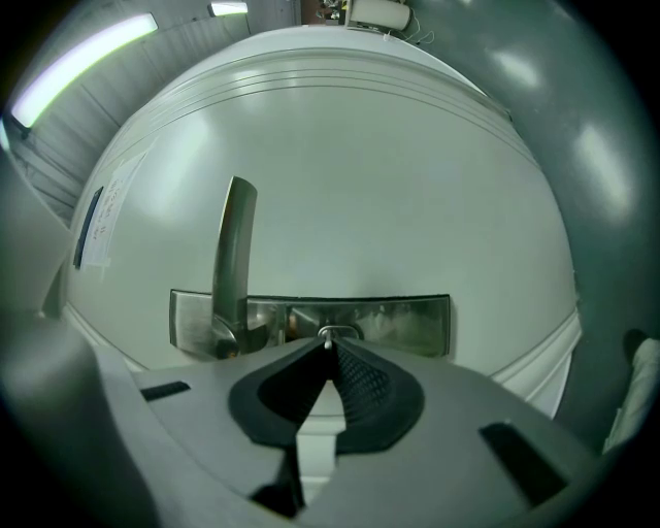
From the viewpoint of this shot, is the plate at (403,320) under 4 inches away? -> No
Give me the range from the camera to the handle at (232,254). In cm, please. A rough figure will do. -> Its depth is about 9 centimeters.
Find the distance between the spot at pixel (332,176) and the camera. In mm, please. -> Maybe 180 millimeters.
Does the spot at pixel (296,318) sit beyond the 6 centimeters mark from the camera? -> Yes
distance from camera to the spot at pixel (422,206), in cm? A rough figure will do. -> Around 18 centimeters.
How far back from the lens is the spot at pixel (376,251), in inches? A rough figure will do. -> 6 inches, roughly.
